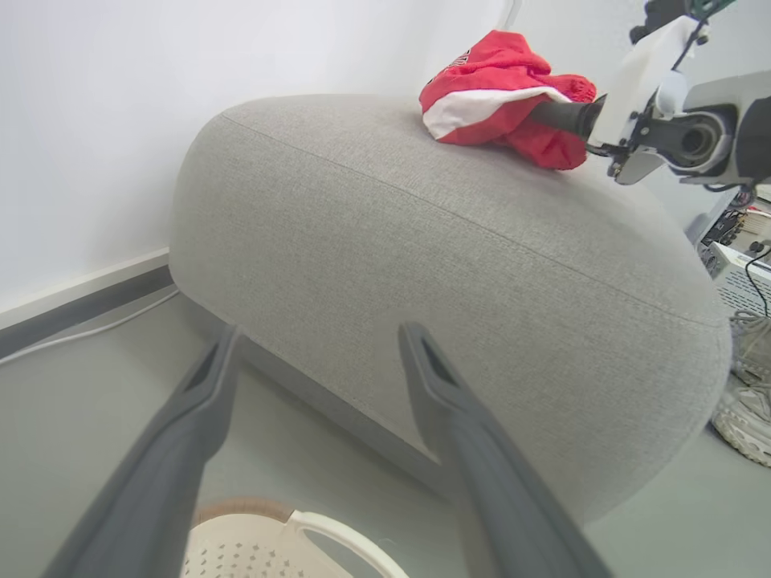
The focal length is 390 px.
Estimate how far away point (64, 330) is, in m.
0.536
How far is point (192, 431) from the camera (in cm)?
7.5
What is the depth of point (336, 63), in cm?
75.0
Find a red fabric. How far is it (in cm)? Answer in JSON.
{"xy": [499, 65], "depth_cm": 37.3}
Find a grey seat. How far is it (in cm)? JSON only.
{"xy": [356, 227], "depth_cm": 33.7}
